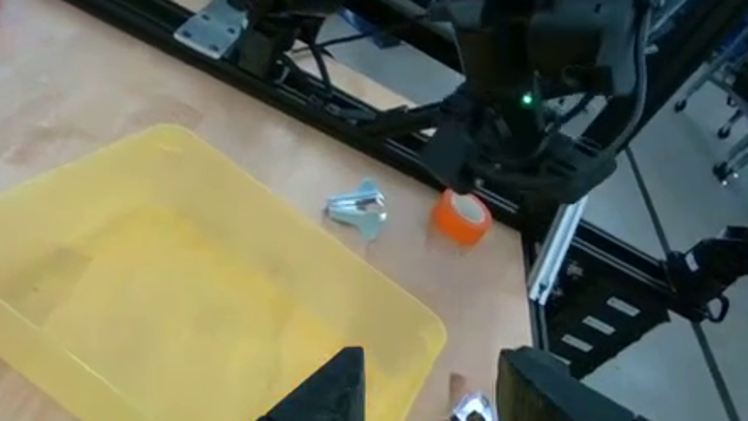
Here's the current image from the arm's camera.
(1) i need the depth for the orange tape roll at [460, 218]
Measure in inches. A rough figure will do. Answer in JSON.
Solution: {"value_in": 23}
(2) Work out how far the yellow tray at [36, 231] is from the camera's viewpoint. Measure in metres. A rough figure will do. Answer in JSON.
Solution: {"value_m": 0.33}
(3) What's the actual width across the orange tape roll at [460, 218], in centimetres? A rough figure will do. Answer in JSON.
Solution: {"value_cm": 6}
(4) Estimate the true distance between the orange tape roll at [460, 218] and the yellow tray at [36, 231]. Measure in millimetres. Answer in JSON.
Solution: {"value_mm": 389}
